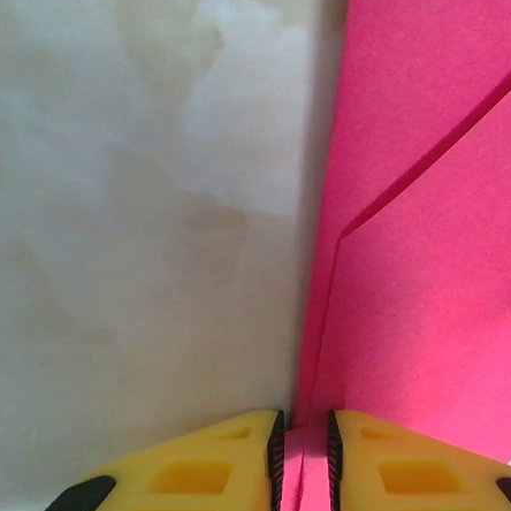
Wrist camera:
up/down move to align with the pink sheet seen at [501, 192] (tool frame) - up by 46 mm
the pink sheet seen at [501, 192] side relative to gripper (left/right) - right
